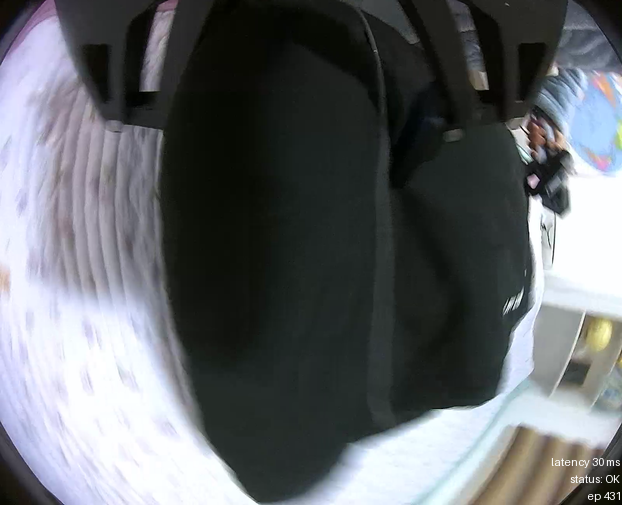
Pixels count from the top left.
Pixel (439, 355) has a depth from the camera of 13.6 cm.
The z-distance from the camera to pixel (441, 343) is 13.6 cm.
